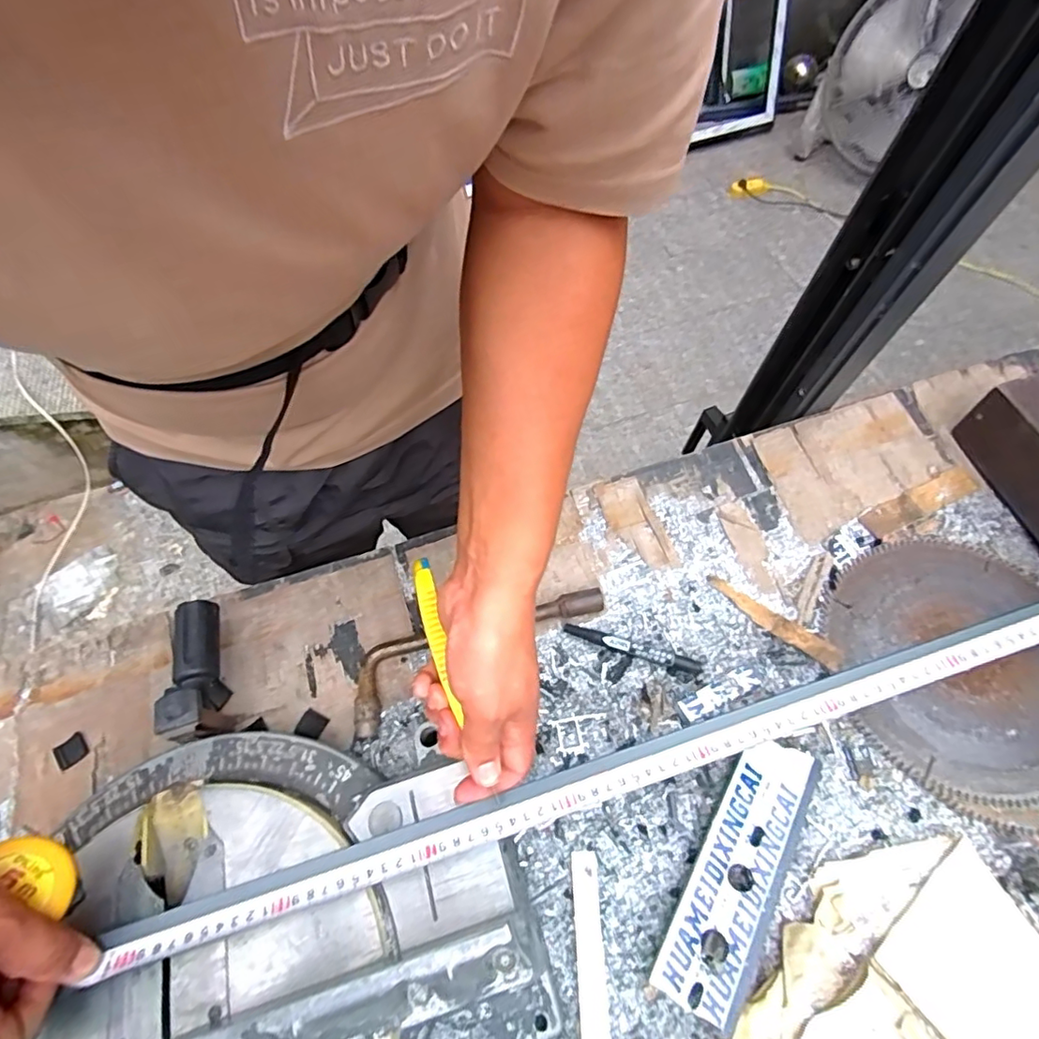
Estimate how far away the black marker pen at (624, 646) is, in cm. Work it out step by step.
Edge pixels: (563, 629), (702, 672)
Physical size parallel to the image plane ≈ 14.0 cm
Size in pixels = √((702 − 563)² + (672 − 629)²) = 145 px
Focal length ≈ 570 px
Distance from the camera = focal length × physical size / size in pixels = 570 × 14.0 / 145 = 55.0 cm
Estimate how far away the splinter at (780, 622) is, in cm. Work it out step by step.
Edge pixels: (709, 581), (841, 664)
Physical size parallel to the image plane ≈ 15.5 cm
Size in pixels = √((841 − 709)² + (664 − 581)²) = 156 px
Distance from the camera = focal length × physical size / size in pixels = 570 × 15.5 / 156 = 56.6 cm
